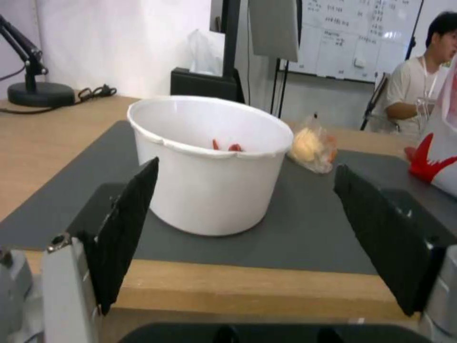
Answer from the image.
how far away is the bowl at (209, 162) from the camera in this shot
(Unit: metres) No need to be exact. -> 0.25
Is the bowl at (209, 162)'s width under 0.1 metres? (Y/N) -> N
